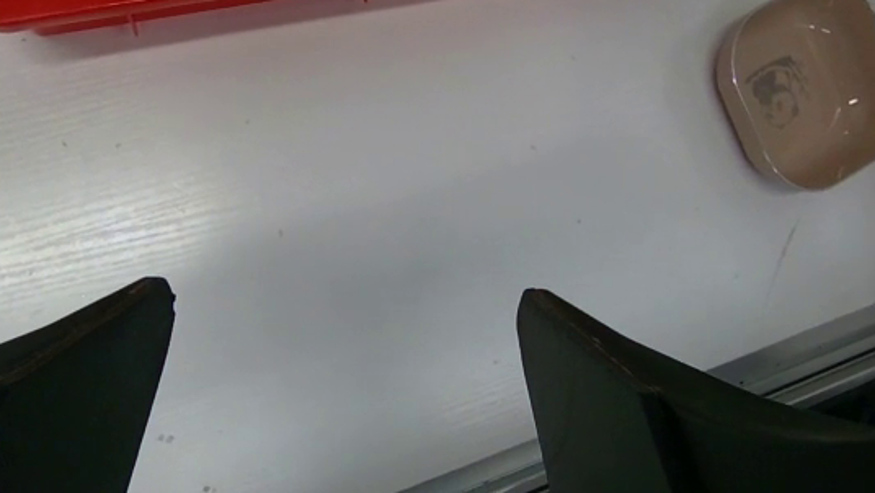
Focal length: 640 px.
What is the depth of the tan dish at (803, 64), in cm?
48.6
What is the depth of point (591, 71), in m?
0.461
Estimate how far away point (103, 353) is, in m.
0.114
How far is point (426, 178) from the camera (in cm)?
43.0
